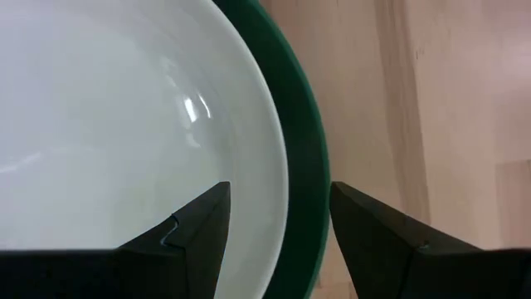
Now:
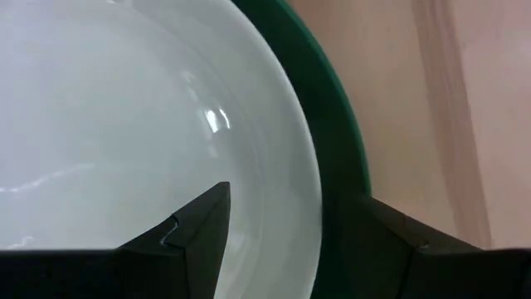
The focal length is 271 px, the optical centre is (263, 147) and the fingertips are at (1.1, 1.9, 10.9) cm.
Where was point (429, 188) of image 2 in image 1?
[382, 178]
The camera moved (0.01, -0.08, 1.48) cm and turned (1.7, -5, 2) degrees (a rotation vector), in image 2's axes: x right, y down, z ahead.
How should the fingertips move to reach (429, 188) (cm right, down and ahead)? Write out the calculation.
Same point in image 1: (382, 178)
Lens distortion: small
Corrected for the turn = (382, 178) rotated by (-1.7, 5, -2) degrees = (413, 183)
Disparity in x = 413 - 429 = -16 px
Pixels from centre = 413 - 263 = 150 px
Depth = (focal length * move right - pixels from centre * move ahead) / disparity = (271 * 0.01 - 150 * 1.48) / (-16) = (2.71 - 222) / (-16) = -219.29 / (-16) = 13.7 cm
Right of the camera = (x - centre x) * depth / focal length = (429 - 263) * 13.7 / 271 = 8.4 cm
Down from the camera = (y - centre y) * depth / focal length = (188 - 147) * 13.7 / 271 = 2.1 cm
From the fingertips = (right, down, depth) - fingertips = (8.4, 2.1, 13.7) - (1.1, 1.9, 10.9) = (7.3, 0.2, 2.8) cm
Is that point where the fingertips would close? no
